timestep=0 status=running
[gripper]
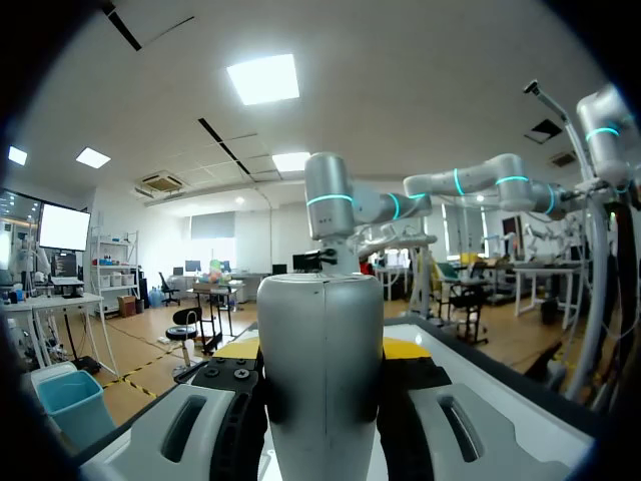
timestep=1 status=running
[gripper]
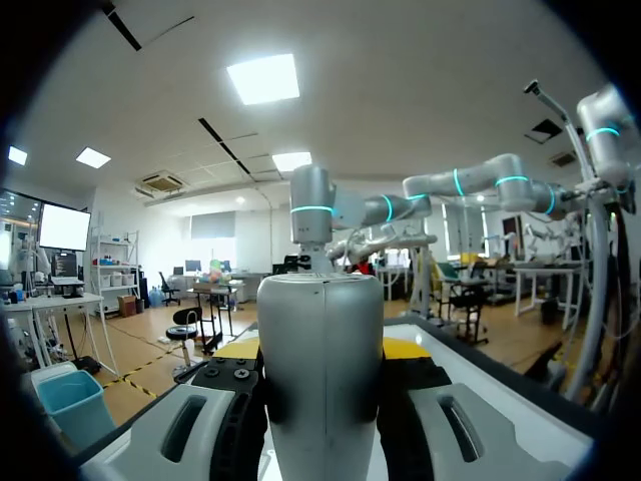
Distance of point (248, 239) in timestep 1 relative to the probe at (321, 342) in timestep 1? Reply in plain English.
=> ~5.17 metres
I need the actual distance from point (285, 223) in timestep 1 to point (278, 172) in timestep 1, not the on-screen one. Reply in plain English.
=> Straight line: 1.51 metres.
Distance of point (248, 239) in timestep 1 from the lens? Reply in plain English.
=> Around 4.89 metres.
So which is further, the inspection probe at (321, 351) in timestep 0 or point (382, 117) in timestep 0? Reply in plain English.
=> The farther one is point (382, 117) in timestep 0.
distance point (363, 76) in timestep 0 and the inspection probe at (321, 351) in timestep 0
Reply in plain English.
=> That's roughly 2.18 metres.
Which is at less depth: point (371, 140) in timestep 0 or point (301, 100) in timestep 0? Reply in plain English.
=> point (301, 100) in timestep 0
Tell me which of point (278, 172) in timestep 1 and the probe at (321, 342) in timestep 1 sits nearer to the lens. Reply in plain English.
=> The nearer one is the probe at (321, 342) in timestep 1.
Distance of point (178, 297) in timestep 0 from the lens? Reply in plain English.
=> Looks like 4.46 metres.
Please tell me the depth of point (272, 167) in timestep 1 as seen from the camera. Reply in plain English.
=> Looks like 3.44 metres.
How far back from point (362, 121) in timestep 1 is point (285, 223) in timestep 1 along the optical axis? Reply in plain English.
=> Approximately 2.70 metres.
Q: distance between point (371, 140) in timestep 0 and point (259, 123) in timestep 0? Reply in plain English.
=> The distance is about 1.53 metres.
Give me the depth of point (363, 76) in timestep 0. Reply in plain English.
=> Depth: 1.47 metres.
